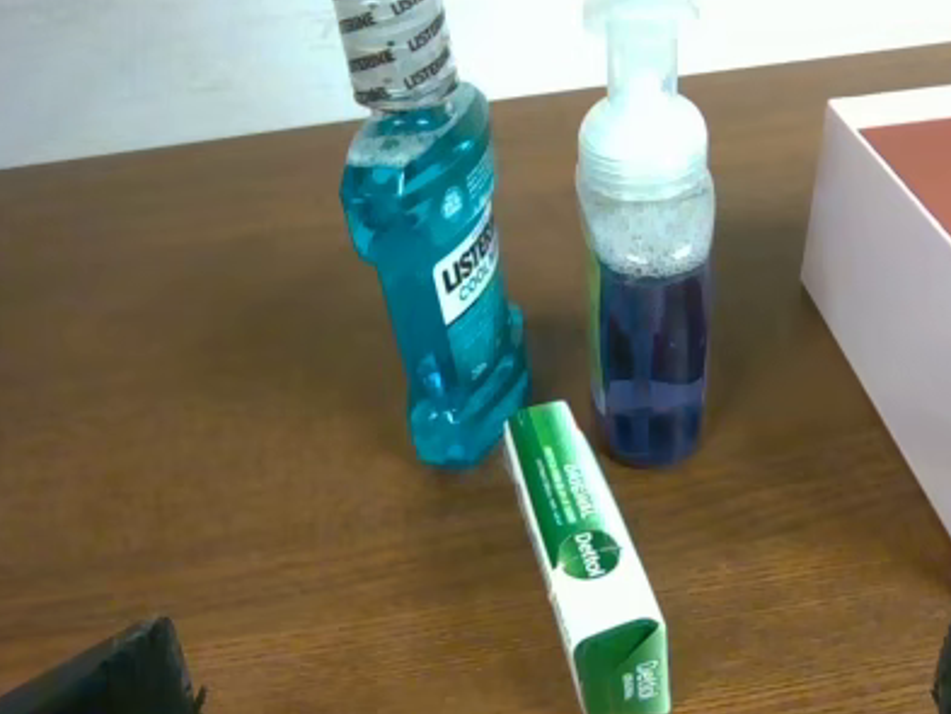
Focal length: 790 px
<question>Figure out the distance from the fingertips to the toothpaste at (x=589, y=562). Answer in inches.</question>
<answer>roughly 4.7 in</answer>
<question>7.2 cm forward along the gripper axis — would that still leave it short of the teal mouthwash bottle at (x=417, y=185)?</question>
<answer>yes</answer>
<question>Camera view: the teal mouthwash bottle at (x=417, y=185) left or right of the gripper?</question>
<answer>left</answer>
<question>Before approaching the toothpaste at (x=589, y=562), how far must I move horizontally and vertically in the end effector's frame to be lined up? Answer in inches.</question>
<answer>right 0.2 in / down 2.6 in</answer>
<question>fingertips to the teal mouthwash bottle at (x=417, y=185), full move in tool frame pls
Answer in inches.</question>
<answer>left 1.9 in / up 0.8 in / forward 6.6 in</answer>
